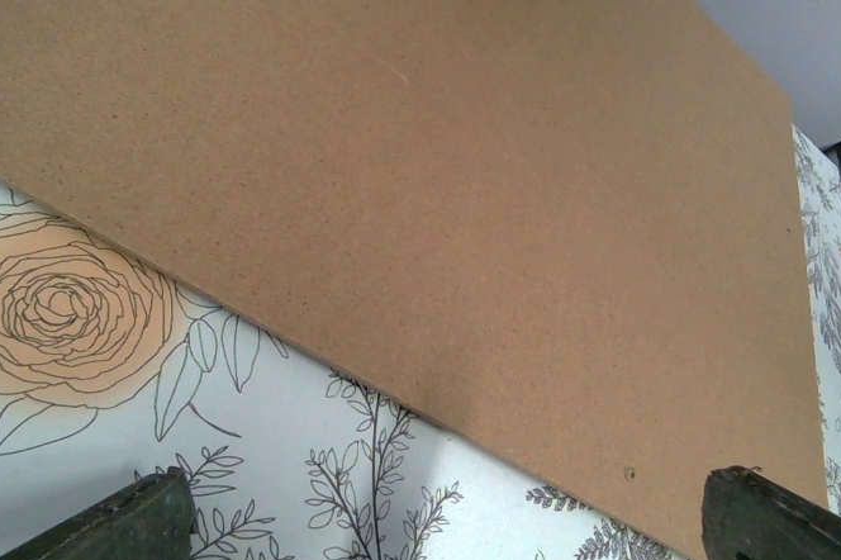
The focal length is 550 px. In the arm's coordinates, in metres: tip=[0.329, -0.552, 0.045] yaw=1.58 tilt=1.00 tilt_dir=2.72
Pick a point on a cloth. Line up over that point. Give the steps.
Cloth: pixel (276, 418)
Going straight down, the gripper lands at: (371, 512)
Error right in the picture ≈ -0.023 m
Error up in the picture ≈ 0.017 m
Picture right, in the arm's axes = (cos(yaw), sin(yaw)) = (cos(1.58), sin(1.58)) = (-0.009, 1.000)
Picture up, in the arm's axes = (-sin(yaw), cos(yaw)) = (-1.000, -0.009)
Move = error right * picture right + error up * picture up = -0.023 * (-0.009, 1.000) + 0.017 * (-1.000, -0.009) = (-0.017, -0.023) m
Target = tip + move = (0.329, -0.552) + (-0.017, -0.023) = (0.312, -0.575) m
Length of the move = sqrt((-0.017)^2 + (-0.023)^2) = 0.029 m
Lined up already (within 0.02 m)? 0.029 >= 0.02, so no
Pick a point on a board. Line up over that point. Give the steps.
Board: pixel (402, 191)
Going straight down, the gripper lands at: (371, 512)
Error right in the picture ≈ 0.003 m
Error up in the picture ≈ 0.080 m
Picture right, in the arm's axes = (cos(yaw), sin(yaw)) = (cos(1.58), sin(1.58)) = (-0.009, 1.000)
Picture up, in the arm's axes = (-sin(yaw), cos(yaw)) = (-1.000, -0.009)
Move = error right * picture right + error up * picture up = 0.003 * (-0.009, 1.000) + 0.080 * (-1.000, -0.009) = (-0.080, 0.002) m
Target = tip + move = (0.329, -0.552) + (-0.080, 0.002) = (0.249, -0.550) m
Length of the move = sqrt((-0.080)^2 + 0.002^2) = 0.080 m
Lined up already (within 0.02 m)? 0.080 >= 0.02, so no
